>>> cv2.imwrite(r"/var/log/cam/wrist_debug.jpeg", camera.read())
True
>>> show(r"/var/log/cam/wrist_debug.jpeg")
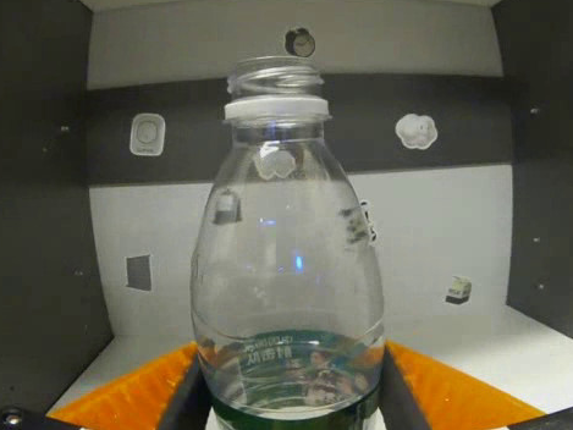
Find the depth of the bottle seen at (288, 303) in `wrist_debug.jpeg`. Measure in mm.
Looks like 105 mm.
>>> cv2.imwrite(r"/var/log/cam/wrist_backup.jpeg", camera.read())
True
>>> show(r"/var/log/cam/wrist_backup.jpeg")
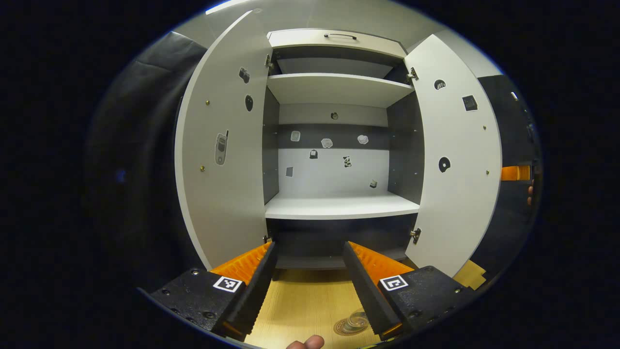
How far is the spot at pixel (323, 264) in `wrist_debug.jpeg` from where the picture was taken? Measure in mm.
The spot at pixel (323, 264) in `wrist_debug.jpeg` sits about 107 mm away.
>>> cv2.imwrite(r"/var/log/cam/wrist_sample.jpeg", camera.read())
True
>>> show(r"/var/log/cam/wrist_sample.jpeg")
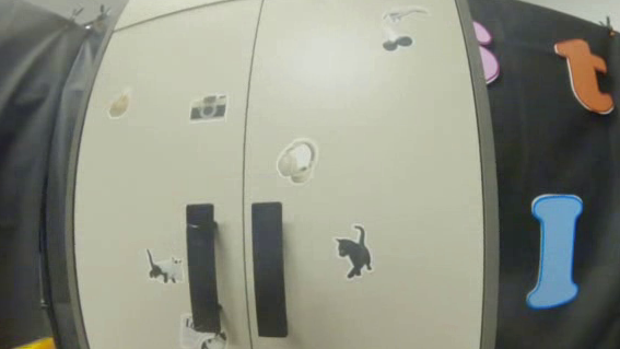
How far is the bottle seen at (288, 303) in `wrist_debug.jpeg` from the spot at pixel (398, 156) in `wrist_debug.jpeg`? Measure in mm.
Around 340 mm, point to point.
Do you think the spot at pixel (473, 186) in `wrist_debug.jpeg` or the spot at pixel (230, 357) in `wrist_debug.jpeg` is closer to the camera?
It's the spot at pixel (230, 357) in `wrist_debug.jpeg`.
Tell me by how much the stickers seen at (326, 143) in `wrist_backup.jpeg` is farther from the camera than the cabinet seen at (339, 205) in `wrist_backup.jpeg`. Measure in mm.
Looks like 183 mm.
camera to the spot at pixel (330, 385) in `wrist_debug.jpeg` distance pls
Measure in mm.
Around 108 mm.
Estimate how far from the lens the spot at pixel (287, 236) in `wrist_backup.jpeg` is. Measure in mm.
The spot at pixel (287, 236) in `wrist_backup.jpeg` sits about 572 mm away.
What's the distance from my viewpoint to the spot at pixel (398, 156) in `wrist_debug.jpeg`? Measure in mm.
It's about 407 mm away.
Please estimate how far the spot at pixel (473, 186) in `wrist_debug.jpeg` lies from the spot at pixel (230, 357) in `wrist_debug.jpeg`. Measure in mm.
Best guess: 396 mm.
